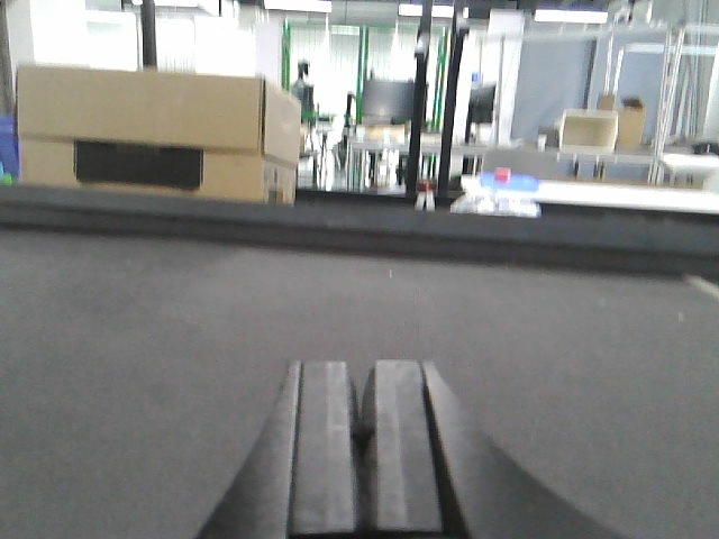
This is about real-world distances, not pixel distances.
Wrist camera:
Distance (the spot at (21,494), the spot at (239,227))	67.6 cm
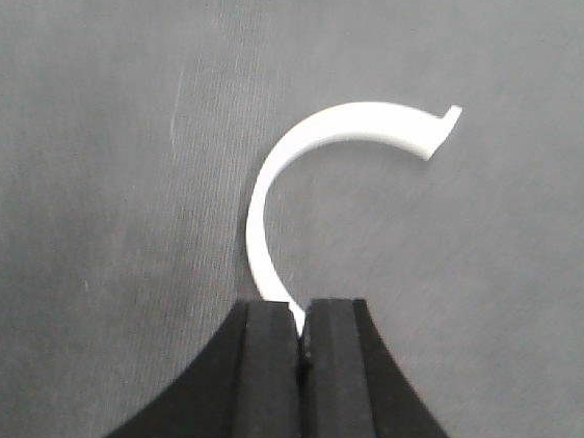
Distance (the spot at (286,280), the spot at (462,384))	11.7 cm
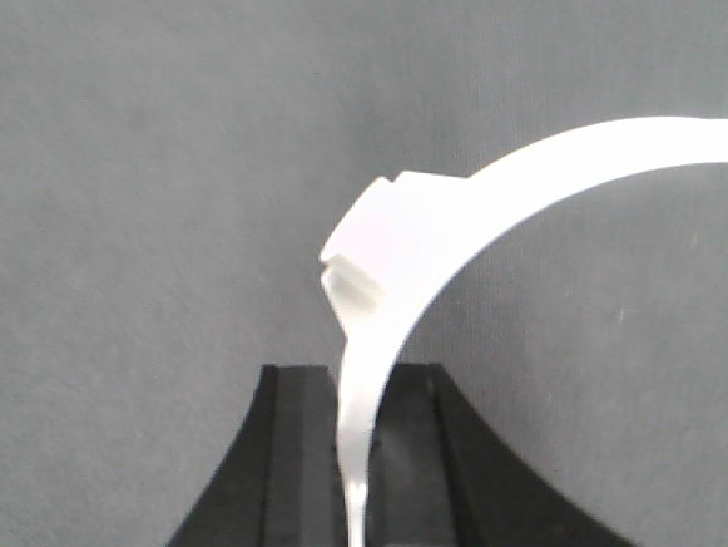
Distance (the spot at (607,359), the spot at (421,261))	25.7 cm
